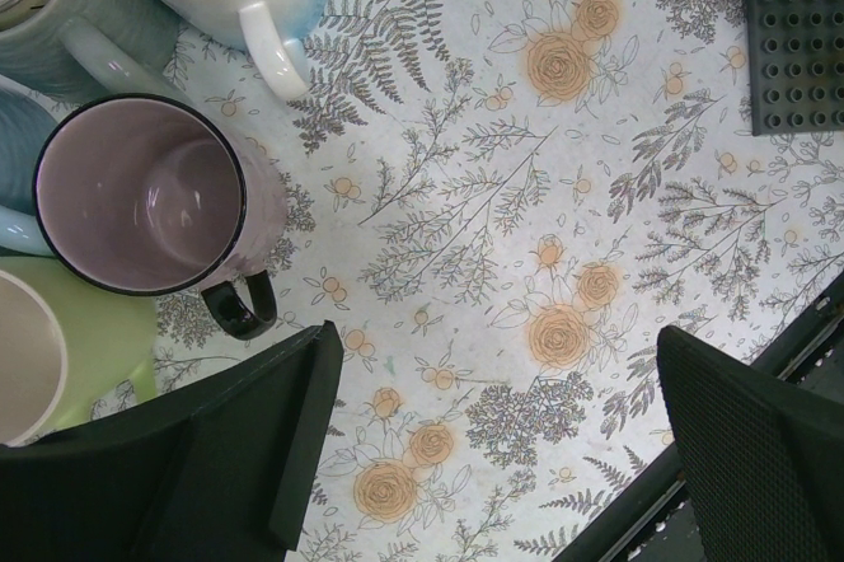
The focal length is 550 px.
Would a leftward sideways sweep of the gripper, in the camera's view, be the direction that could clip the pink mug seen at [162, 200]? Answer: Yes
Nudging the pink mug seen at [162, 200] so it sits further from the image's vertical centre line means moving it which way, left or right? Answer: Left
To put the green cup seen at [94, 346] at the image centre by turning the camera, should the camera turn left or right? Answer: Left
